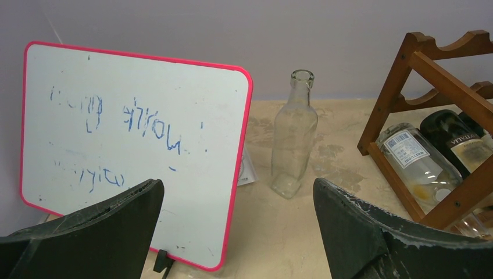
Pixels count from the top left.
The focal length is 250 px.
Is the wine rack at (418, 54) closest to the right or left edge of the photo?
=> right
Suppose a fan blew on the wine rack at (418, 54) from the side that faces the centre of the picture. Which way would it get pushed, right or left?
=> right
